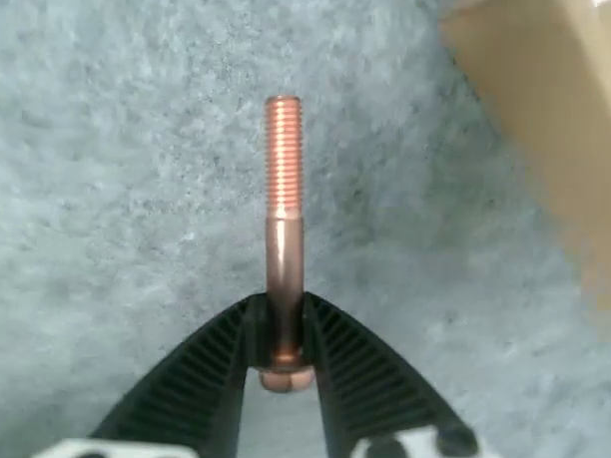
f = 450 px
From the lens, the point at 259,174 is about 6.6 inches away.
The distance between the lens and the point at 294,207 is 4.8 inches.
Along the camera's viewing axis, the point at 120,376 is 7.4 inches out.
